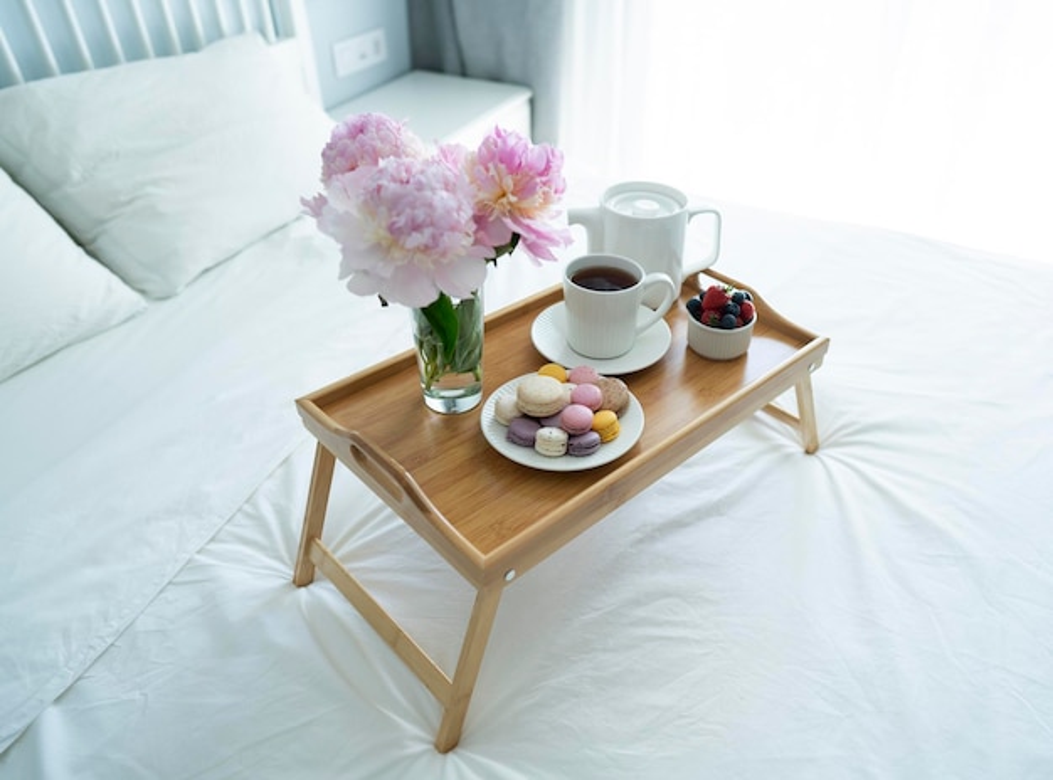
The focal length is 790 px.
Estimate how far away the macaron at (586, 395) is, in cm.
95.4
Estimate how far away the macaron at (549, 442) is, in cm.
90.4
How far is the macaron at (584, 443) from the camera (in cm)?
90.5
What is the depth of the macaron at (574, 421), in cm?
91.2
